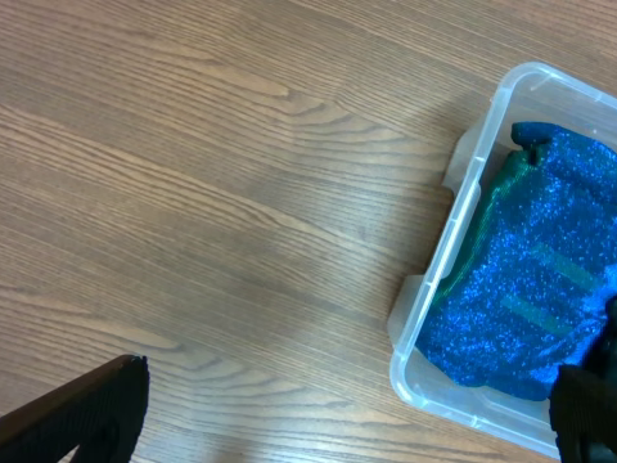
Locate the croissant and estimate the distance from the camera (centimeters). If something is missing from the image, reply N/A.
N/A
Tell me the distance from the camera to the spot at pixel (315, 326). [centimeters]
43.6 cm.
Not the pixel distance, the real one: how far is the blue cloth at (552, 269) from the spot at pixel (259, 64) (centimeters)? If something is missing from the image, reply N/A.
34.0 cm.
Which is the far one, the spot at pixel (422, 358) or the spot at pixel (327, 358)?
The spot at pixel (327, 358).
